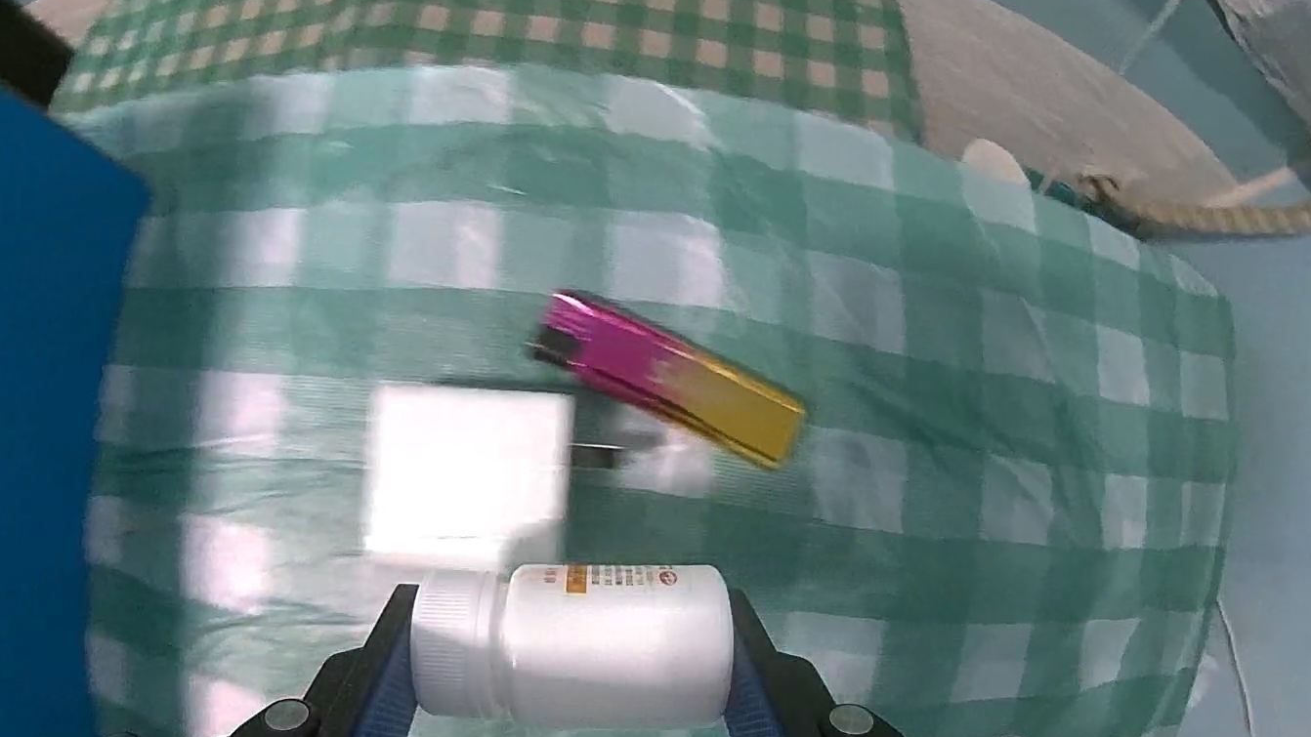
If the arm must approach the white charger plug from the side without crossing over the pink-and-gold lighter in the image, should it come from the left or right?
left

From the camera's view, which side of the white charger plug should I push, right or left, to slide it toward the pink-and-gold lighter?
left

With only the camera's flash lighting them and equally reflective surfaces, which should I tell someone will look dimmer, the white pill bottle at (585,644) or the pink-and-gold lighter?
the pink-and-gold lighter

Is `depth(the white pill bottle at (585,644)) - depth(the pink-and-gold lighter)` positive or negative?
negative

